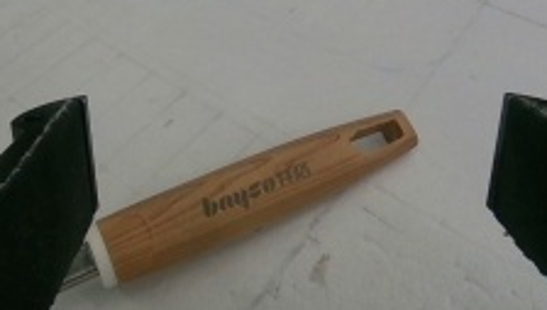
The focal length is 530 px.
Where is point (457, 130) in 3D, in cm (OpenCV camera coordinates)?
(7.1, -1.0, 21.1)

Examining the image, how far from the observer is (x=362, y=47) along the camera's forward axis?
0.782 feet

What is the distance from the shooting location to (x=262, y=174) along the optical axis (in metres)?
0.174

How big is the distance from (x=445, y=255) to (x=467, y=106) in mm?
68

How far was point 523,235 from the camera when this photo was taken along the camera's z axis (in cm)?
9.7

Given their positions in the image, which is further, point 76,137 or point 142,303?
point 142,303

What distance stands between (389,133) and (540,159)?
0.111 m

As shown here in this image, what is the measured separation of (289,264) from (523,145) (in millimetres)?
99

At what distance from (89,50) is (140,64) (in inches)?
1.07

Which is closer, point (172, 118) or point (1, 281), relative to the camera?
point (1, 281)

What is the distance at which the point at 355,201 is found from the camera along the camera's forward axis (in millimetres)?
192

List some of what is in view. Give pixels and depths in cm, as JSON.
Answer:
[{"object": "handle", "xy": [257, 191], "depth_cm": 17.2}]

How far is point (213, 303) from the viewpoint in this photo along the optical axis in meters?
0.169

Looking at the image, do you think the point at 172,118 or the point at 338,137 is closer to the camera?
the point at 338,137

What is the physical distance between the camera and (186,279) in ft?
0.568

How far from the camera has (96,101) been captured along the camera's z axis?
21.7cm

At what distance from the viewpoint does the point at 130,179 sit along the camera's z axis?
195 mm

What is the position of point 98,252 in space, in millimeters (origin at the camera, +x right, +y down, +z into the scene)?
(-51, 28, 155)
